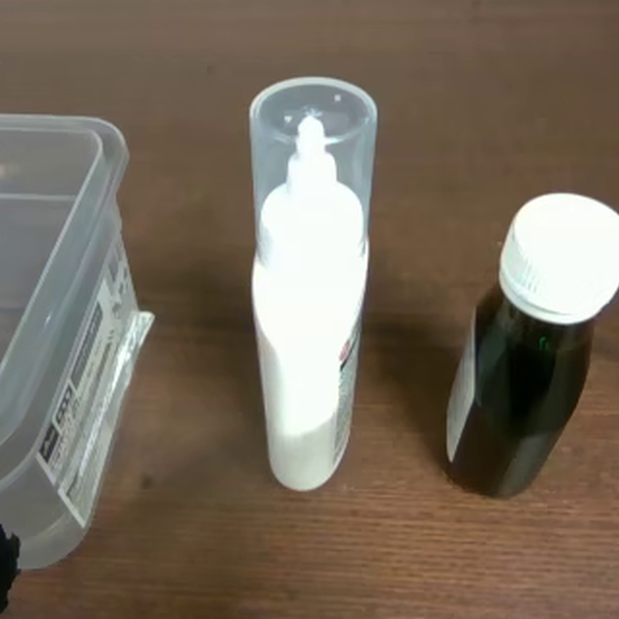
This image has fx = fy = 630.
**Question:** How far is it, along the gripper's heading, from the fingertips to the dark green bottle? No need to be exact. Answer in a sentence.
**Answer:** Only counting the approach direction, the dark green bottle is forward of the fingertip plane by 8 cm.

**Question:** Left or right of the claw is the dark green bottle? Answer in a sentence.
**Answer:** To line up with the dark green bottle, the gripper must shift right.

